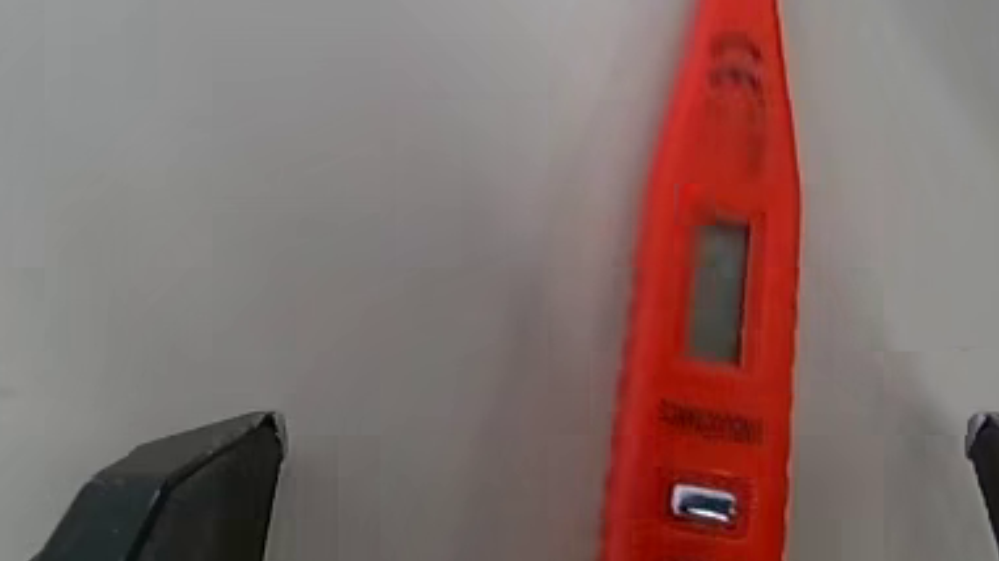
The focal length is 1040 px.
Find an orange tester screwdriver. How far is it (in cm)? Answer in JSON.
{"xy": [719, 326], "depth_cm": 10.2}
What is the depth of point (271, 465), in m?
0.099
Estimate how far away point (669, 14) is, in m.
0.121
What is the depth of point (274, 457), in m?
0.100
